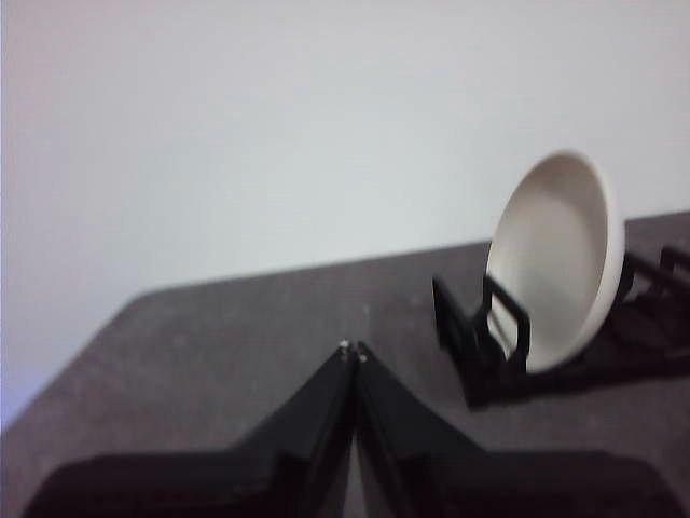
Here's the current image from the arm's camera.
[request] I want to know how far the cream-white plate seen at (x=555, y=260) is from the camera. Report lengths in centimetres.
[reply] 46.7
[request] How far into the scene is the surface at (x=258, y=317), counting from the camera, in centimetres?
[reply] 68.0
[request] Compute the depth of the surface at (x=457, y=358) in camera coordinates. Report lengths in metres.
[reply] 0.487
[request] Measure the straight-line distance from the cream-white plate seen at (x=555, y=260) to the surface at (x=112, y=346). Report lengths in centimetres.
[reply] 56.3
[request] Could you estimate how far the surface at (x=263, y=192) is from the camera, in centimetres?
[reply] 80.6
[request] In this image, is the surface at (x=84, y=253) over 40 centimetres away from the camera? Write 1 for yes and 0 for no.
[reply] 1
